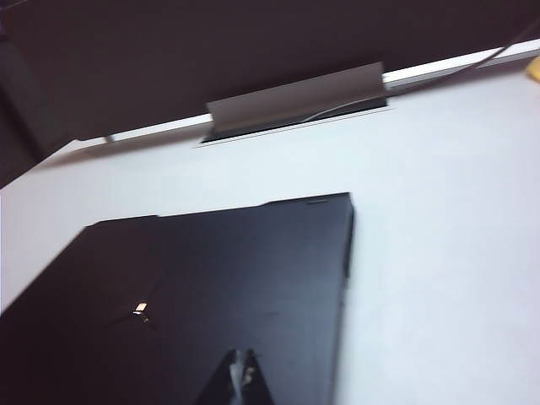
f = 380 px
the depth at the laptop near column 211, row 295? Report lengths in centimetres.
About 34.4 cm from the camera.
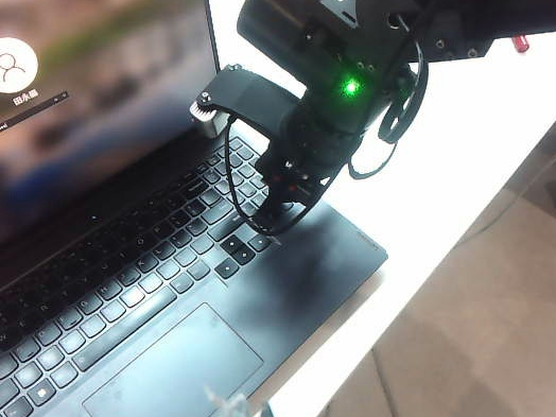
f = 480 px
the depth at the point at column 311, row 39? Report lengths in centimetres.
About 30.2 cm from the camera.
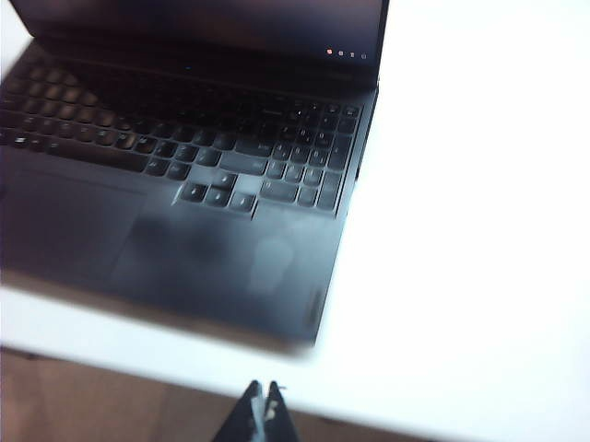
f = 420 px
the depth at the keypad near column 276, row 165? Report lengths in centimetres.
About 34.5 cm from the camera.
